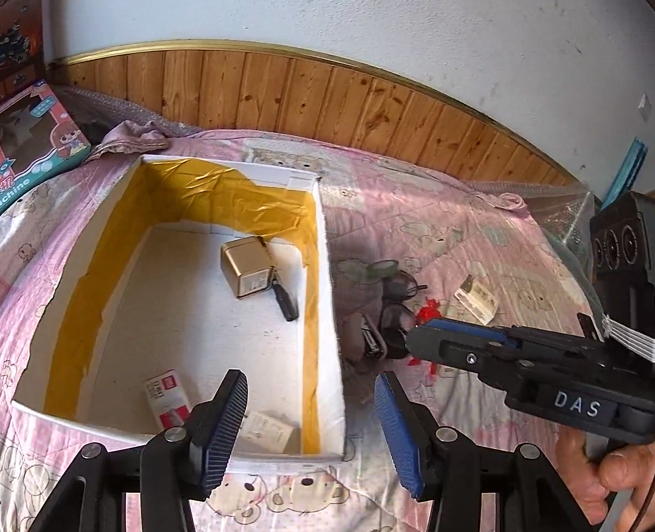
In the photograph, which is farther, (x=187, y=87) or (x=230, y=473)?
(x=187, y=87)

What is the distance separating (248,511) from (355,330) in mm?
224

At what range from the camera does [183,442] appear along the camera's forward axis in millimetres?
65

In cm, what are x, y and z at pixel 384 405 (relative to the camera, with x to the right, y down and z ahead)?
(2.2, 5.3, 10.4)

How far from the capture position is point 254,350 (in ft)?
0.99

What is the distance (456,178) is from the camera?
0.77 m

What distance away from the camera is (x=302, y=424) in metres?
0.26

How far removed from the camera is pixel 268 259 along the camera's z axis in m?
0.34

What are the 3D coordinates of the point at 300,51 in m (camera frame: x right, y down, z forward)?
(-0.049, -0.456, 0.508)

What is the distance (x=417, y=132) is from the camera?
2.193 ft

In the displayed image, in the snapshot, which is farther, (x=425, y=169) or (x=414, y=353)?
(x=425, y=169)

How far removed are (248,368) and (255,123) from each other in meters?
0.56

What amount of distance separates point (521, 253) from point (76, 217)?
3.105ft

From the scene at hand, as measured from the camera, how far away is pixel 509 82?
553mm

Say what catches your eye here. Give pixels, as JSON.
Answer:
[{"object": "white band", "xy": [650, 349]}]

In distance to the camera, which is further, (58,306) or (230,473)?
(230,473)

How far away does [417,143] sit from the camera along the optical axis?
0.69 metres

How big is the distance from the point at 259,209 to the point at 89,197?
0.33 metres
